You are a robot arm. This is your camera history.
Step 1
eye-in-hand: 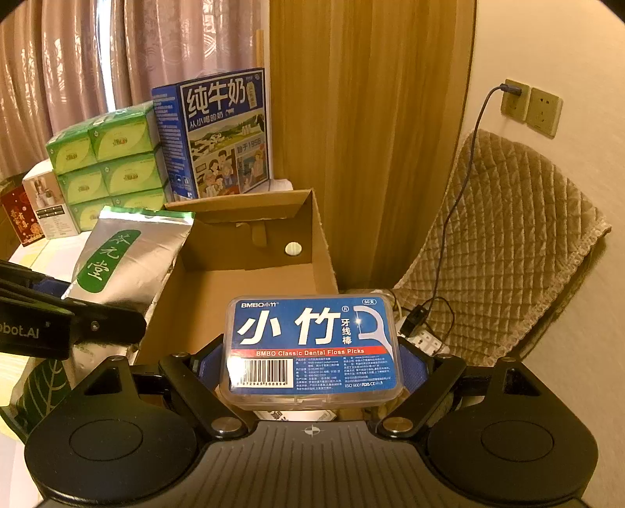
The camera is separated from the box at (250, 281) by 43.1cm.
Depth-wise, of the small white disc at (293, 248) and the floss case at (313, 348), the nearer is the floss case.
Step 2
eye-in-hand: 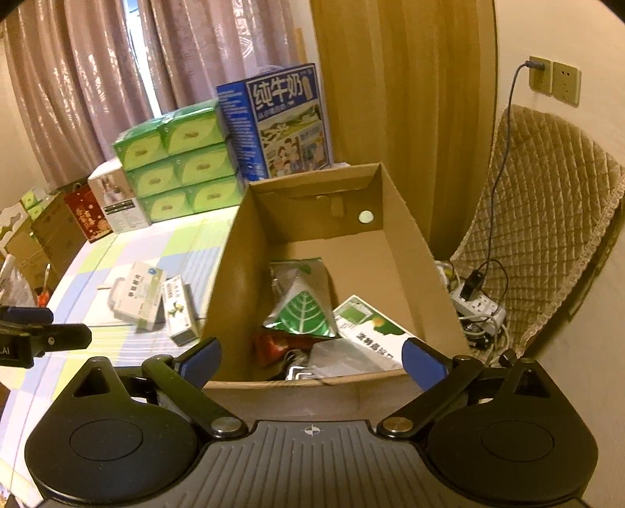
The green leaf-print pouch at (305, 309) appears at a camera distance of 33.3cm.
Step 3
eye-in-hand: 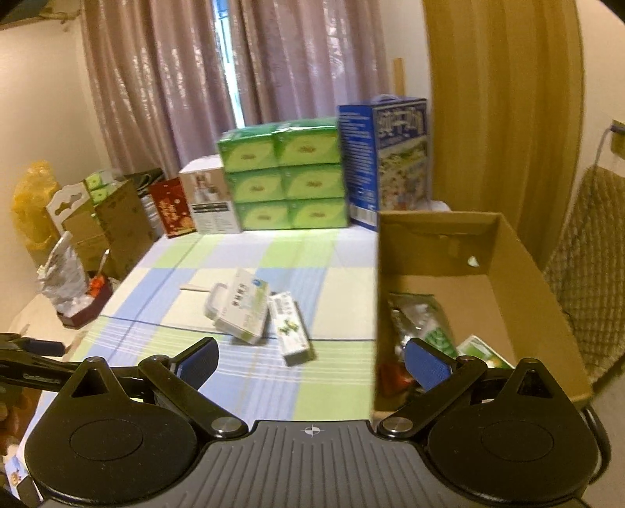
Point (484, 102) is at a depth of 54.1cm.
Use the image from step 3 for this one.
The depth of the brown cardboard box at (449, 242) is 44.7cm.
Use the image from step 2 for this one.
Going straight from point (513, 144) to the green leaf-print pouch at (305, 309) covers 64.6cm.
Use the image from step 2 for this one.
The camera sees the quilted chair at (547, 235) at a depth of 48.3cm.
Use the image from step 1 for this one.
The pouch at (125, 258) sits 14.9cm from the camera.
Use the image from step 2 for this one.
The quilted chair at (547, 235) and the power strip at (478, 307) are 25.1cm apart.
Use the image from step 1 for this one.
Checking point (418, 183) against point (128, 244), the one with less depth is point (128, 244).
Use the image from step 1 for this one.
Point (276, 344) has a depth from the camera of 11.7cm.
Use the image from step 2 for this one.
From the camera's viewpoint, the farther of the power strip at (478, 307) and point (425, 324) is the power strip at (478, 307).
